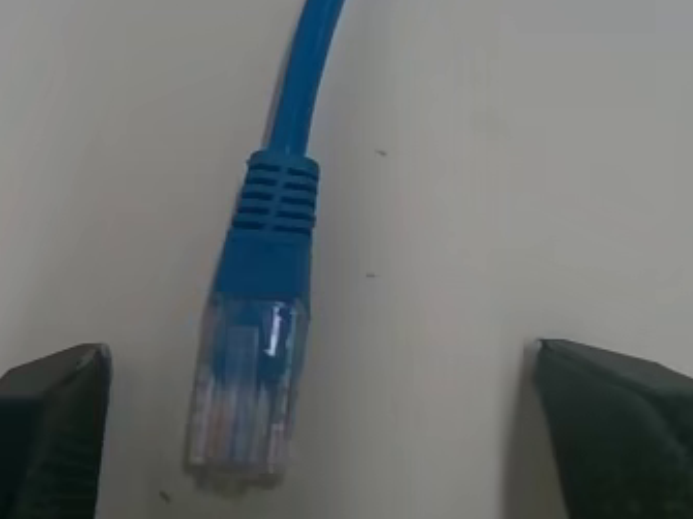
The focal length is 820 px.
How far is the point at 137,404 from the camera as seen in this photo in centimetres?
9.7

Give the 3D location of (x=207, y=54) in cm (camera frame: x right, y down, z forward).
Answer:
(-2.0, -2.9, 11.6)

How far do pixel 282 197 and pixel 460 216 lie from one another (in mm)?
25

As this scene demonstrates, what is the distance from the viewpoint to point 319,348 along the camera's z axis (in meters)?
0.102

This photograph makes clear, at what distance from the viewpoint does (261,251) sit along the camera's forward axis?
98mm

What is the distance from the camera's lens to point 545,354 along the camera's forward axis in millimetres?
98

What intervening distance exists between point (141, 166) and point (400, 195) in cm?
3.5

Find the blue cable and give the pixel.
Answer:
(265, 338)

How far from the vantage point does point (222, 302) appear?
95mm

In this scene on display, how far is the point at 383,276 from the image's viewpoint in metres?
0.104

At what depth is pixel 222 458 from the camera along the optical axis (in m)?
0.091

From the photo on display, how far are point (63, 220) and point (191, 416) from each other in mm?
33

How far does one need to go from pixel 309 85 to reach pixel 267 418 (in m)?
0.047

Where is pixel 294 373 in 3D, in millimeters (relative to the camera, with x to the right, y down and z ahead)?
(-6, 13, 95)

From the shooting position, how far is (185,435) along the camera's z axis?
9.6 cm
